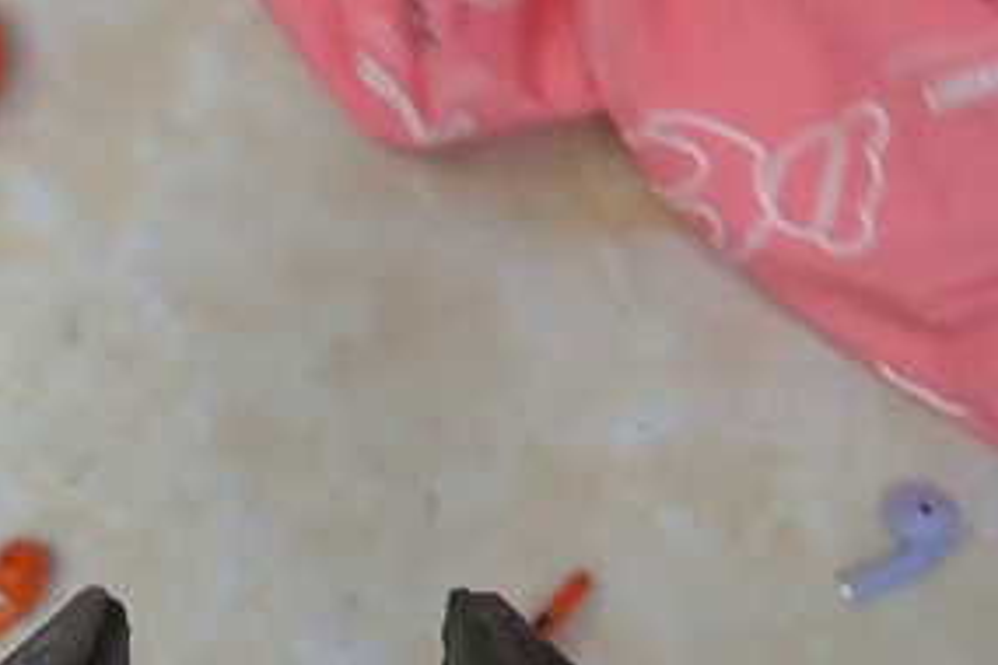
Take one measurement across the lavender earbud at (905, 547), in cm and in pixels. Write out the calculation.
Actual span ~ 2.8 cm
Endpoints: (879, 595), (938, 491)
Apparent span = sqrt((938 - 879)**2 + (595 - 491)**2) = 120 px
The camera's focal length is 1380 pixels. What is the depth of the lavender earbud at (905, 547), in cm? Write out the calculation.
Depth = focal length * actual span / apparent span = 1380 * 2.8 / 120 = 32.2 cm
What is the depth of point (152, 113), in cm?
37.8
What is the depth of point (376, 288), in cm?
35.8
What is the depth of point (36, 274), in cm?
37.1
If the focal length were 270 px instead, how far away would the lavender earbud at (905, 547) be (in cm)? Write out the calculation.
Depth = focal length * actual span / apparent span = 270 * 2.8 / 120 = 6.3 cm
